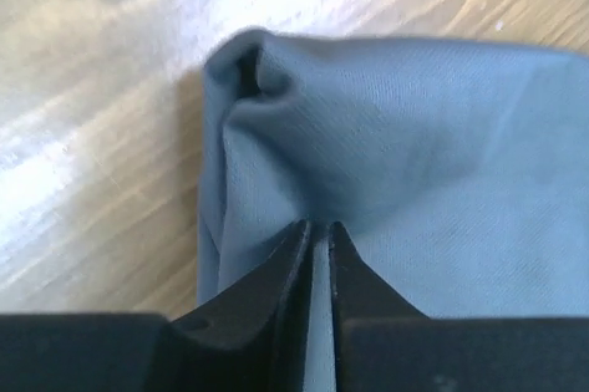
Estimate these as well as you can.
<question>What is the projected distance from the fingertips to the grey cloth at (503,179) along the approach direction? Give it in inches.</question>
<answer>1.6</answer>
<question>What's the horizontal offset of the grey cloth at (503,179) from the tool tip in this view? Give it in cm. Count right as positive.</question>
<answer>+7.1</answer>
